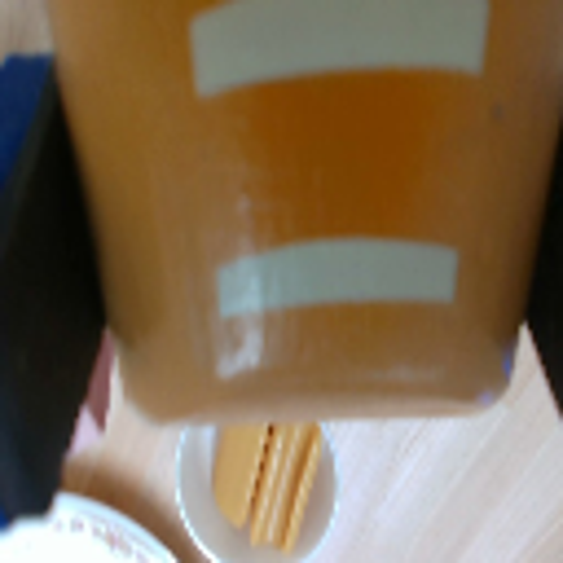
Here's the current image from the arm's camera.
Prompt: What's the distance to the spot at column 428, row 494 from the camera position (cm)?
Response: 39.9

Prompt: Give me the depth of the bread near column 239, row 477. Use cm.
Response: 36.6

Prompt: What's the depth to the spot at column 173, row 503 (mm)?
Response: 422

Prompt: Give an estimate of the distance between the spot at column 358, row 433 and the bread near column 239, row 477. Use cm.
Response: 8.7

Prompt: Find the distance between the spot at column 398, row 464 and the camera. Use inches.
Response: 15.5

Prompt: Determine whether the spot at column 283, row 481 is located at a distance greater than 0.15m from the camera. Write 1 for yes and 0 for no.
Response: 1

